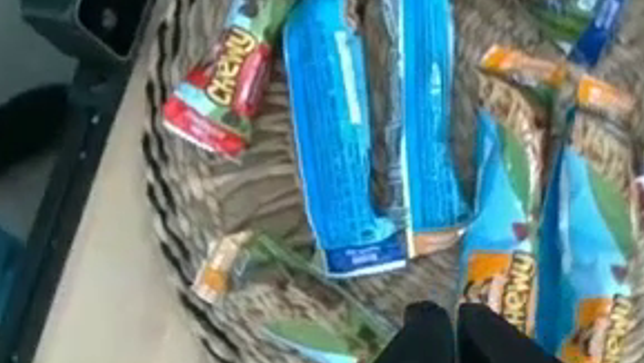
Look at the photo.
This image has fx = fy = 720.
depth at the surface at (596,96) (cm): 27
distance the surface at (112,32) to the surface at (208,159) (cm): 7
the surface at (112,32) depth (from camera) (cm): 32
